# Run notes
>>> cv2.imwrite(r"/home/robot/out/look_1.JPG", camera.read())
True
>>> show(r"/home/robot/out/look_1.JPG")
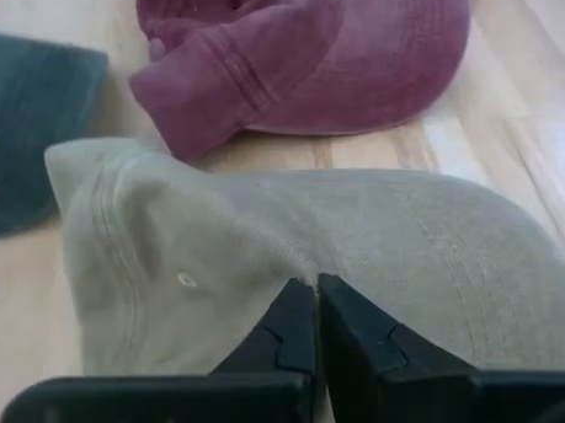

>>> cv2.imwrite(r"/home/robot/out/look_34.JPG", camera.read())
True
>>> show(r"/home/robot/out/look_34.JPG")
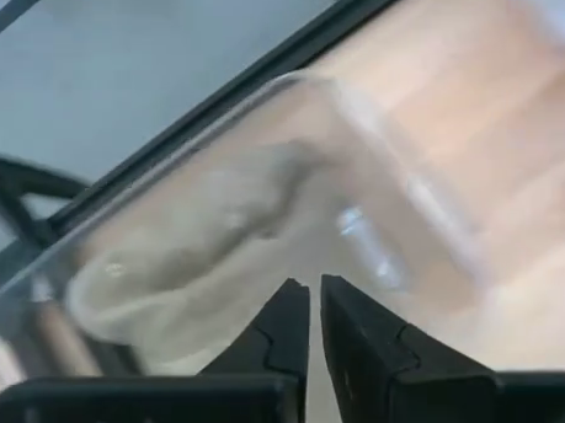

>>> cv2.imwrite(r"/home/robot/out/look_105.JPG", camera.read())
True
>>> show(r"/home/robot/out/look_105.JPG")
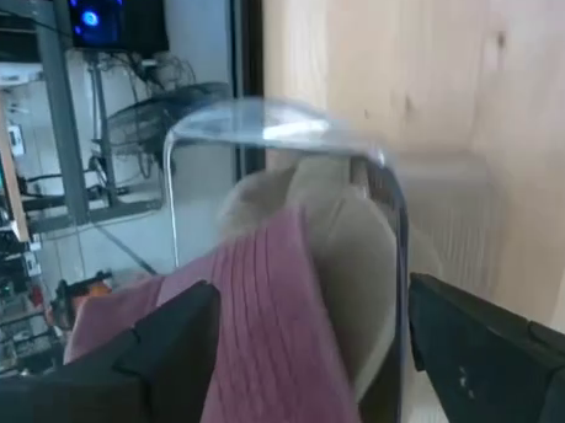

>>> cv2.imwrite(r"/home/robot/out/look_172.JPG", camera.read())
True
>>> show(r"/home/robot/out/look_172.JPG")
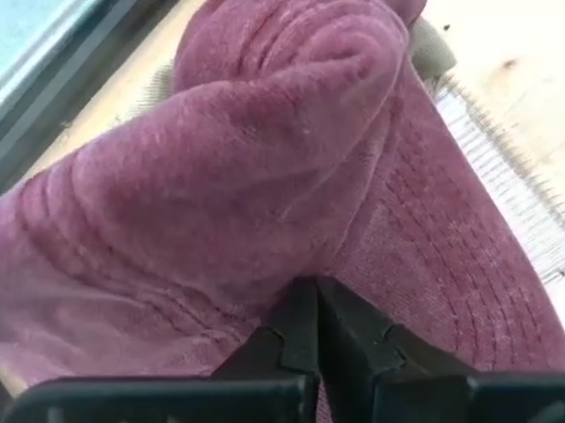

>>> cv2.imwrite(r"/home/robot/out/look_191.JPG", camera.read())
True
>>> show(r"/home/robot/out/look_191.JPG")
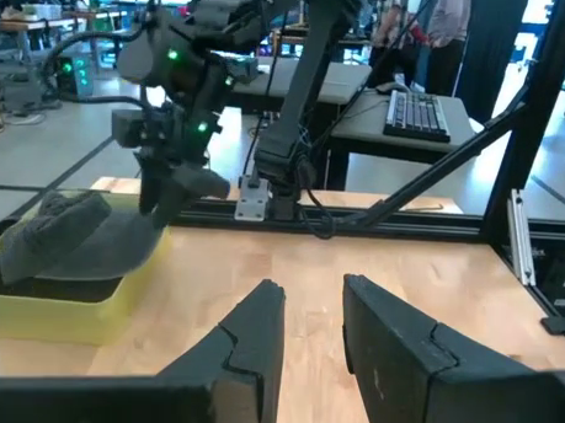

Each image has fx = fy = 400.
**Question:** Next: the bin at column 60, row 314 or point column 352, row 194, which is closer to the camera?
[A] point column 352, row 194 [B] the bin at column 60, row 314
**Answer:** [B] the bin at column 60, row 314

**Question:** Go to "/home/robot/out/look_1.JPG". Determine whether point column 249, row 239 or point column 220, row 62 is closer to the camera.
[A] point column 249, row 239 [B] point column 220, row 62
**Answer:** [A] point column 249, row 239

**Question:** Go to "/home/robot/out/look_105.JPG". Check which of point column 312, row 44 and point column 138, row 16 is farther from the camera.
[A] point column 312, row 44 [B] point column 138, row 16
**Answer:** [B] point column 138, row 16

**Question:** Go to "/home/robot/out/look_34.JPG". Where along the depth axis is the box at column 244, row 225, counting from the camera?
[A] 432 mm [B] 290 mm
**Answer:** [B] 290 mm

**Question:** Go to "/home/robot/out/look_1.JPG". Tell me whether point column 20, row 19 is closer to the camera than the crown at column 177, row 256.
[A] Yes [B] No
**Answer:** [B] No

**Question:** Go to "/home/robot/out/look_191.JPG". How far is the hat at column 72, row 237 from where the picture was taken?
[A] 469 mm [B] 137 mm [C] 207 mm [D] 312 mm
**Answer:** [A] 469 mm

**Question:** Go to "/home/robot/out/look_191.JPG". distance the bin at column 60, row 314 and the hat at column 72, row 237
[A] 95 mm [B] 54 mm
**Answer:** [A] 95 mm

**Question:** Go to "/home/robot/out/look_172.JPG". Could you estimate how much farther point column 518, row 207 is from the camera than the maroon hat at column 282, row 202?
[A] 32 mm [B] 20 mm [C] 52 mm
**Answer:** [C] 52 mm

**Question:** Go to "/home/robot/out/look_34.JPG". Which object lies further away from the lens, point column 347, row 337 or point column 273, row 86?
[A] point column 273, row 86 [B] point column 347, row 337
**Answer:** [A] point column 273, row 86

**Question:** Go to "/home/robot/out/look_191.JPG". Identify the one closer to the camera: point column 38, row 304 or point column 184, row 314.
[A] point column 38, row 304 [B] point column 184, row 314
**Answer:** [A] point column 38, row 304

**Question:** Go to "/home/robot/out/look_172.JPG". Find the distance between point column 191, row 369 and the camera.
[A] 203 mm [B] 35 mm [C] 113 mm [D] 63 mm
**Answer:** [C] 113 mm

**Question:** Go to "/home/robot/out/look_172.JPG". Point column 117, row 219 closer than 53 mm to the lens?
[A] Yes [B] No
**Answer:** [B] No

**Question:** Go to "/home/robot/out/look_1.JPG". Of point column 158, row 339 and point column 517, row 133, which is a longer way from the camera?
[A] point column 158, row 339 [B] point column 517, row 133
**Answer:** [B] point column 517, row 133

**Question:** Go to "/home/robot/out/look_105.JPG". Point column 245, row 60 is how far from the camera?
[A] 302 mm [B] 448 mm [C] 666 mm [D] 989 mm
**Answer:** [A] 302 mm

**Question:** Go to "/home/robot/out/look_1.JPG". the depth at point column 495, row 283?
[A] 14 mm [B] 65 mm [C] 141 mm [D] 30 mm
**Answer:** [C] 141 mm

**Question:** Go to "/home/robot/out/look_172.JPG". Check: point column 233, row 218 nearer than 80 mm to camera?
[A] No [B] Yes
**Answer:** [A] No

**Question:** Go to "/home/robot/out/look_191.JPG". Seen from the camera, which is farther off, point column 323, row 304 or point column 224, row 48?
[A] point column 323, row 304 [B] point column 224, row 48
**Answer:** [A] point column 323, row 304

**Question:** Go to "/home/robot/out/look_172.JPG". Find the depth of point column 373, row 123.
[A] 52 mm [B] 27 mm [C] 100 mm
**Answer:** [C] 100 mm

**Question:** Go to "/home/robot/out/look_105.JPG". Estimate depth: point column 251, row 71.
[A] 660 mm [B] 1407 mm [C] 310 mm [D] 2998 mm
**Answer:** [C] 310 mm

